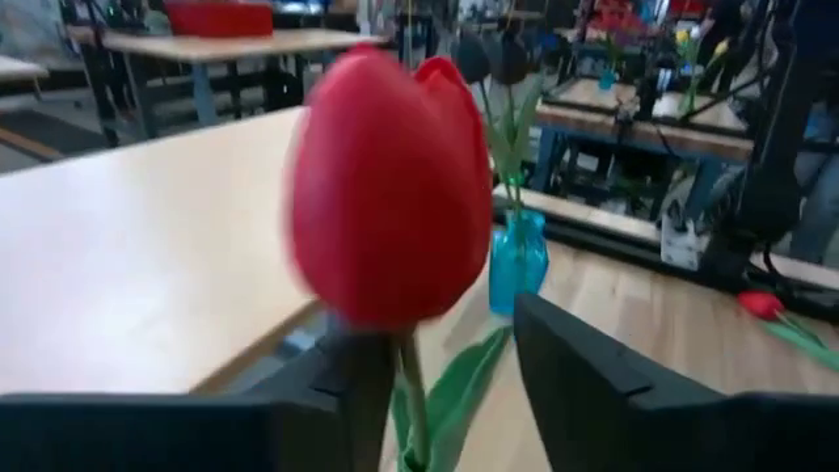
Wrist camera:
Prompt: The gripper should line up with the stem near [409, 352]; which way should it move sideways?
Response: Left.

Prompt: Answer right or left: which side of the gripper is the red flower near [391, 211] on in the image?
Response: Left.

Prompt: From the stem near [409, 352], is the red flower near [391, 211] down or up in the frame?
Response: Up.

